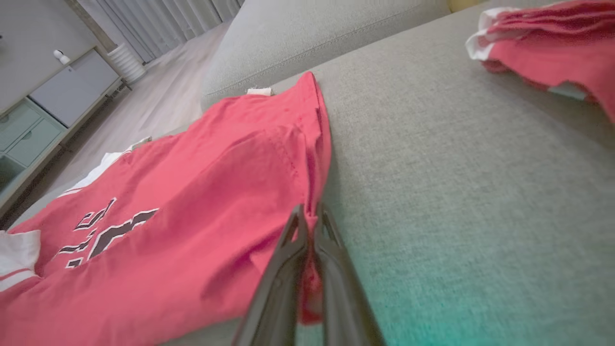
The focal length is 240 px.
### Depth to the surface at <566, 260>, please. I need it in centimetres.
Estimated at 8.9 centimetres.

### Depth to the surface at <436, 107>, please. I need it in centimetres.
Estimated at 16.1 centimetres.

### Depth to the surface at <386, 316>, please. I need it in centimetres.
Estimated at 10.1 centimetres.

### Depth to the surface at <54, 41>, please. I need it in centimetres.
Estimated at 215.6 centimetres.

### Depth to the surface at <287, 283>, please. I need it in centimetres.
Estimated at 6.9 centimetres.

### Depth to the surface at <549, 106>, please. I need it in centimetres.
Estimated at 13.1 centimetres.

